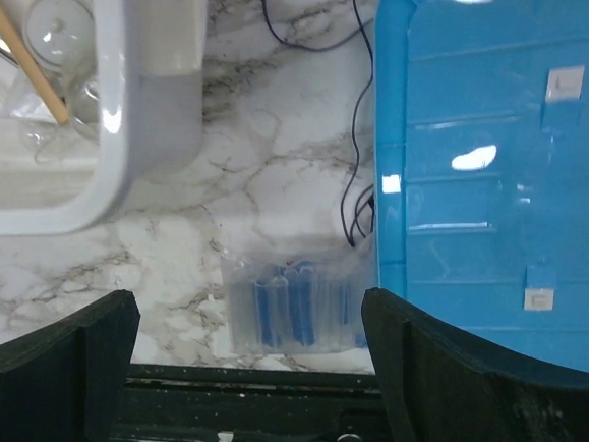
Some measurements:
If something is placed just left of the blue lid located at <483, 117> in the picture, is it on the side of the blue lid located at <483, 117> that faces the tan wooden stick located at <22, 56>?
yes
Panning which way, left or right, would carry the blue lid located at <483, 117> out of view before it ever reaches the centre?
left
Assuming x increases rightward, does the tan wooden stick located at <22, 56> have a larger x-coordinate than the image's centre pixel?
no
